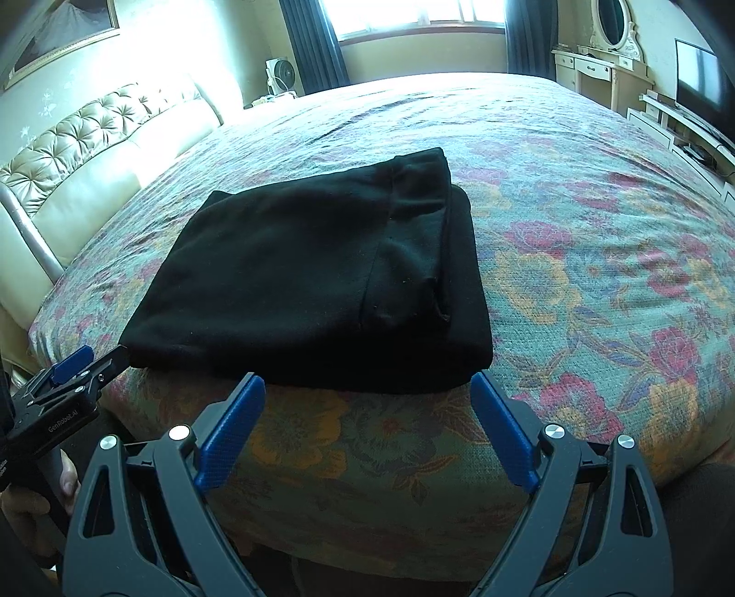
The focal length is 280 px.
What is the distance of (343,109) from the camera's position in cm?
70.1

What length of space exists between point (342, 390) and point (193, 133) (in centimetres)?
154.9

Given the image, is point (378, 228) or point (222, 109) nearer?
point (378, 228)

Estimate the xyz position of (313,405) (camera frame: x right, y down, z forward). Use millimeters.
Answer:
(-33, 65, 158)

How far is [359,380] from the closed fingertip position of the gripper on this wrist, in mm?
25

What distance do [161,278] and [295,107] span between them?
1148 millimetres

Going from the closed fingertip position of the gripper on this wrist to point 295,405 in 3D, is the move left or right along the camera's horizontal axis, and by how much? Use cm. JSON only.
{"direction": "left", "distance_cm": 4.5}

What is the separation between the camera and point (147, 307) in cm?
18.9

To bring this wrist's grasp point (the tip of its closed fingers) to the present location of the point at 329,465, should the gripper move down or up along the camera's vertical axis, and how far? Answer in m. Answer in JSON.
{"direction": "down", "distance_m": 0.054}

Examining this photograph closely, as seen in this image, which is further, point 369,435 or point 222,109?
point 222,109

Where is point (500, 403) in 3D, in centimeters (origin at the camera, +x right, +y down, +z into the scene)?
(4.6, 3.7, 8.6)

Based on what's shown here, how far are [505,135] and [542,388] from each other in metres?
0.429

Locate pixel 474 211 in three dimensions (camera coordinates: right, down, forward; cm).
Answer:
(10.3, -8.3, 25.3)

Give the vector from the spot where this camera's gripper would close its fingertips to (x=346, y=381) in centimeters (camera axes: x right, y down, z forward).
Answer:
(-1.3, 1.2, 2.6)

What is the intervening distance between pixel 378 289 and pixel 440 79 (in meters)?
1.258

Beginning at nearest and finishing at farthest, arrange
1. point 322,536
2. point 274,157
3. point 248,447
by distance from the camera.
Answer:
point 322,536 → point 248,447 → point 274,157

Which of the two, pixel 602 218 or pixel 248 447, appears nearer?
pixel 248 447

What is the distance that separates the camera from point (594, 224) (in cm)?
20.9

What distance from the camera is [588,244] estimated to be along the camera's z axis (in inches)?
7.61

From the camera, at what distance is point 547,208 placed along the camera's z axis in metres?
0.236

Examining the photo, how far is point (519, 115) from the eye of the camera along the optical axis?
1.527ft

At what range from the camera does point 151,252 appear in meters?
0.377

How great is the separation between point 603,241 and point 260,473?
32.6cm

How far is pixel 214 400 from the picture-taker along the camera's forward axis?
171mm

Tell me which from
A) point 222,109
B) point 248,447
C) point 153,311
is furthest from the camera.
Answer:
point 222,109

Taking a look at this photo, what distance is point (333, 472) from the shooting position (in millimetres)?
129

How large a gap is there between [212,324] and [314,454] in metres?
0.100
